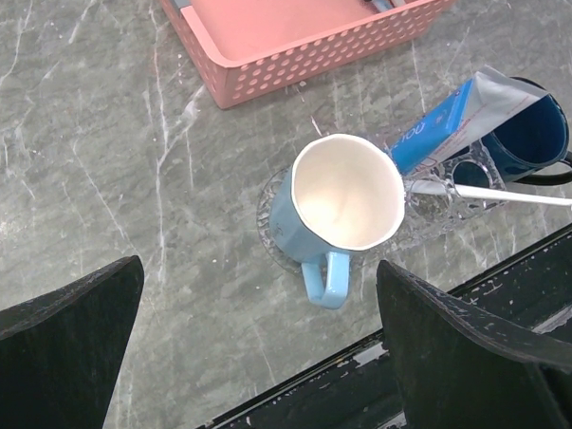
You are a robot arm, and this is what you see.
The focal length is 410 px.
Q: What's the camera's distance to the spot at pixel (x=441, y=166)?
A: 0.37 m
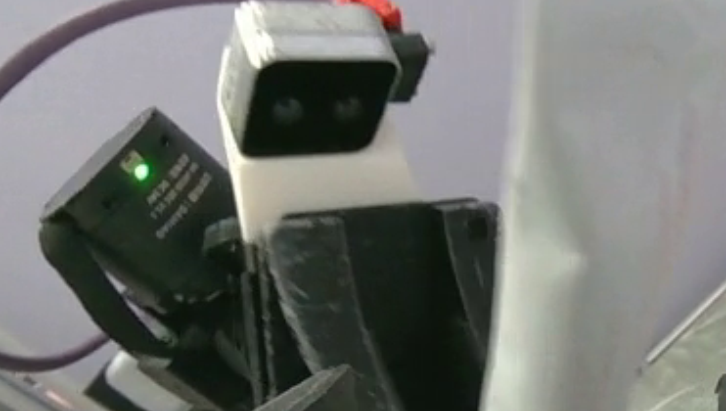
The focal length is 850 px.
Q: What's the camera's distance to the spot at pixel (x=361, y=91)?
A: 0.25 m
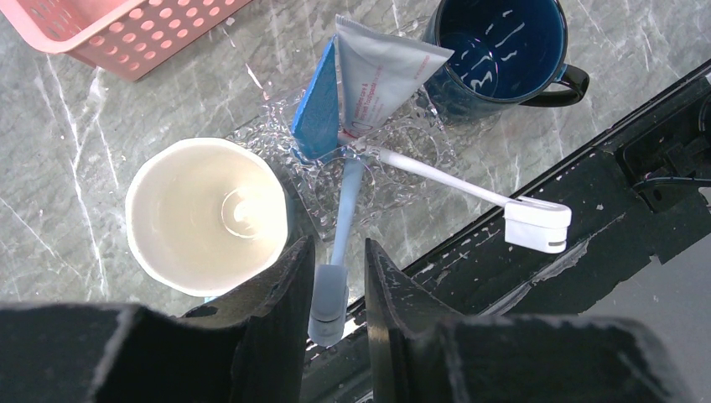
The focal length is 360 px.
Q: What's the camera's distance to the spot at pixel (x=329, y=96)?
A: 0.17 m
